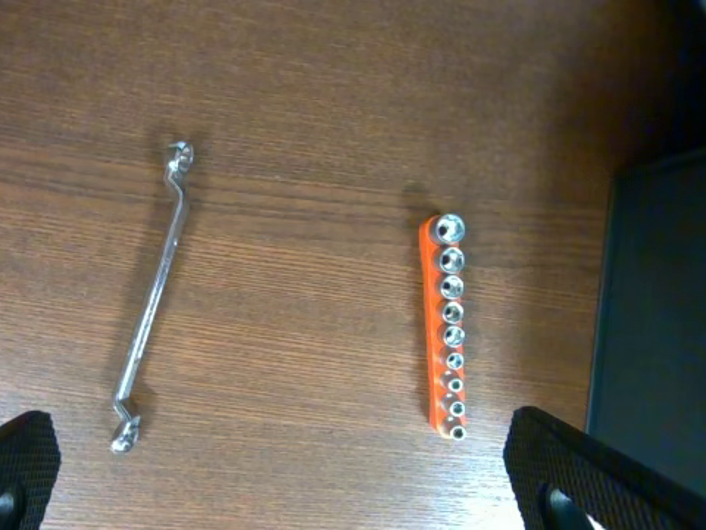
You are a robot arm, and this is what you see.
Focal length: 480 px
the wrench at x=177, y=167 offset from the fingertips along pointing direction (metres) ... 0.18
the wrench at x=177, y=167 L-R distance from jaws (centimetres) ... left by 6
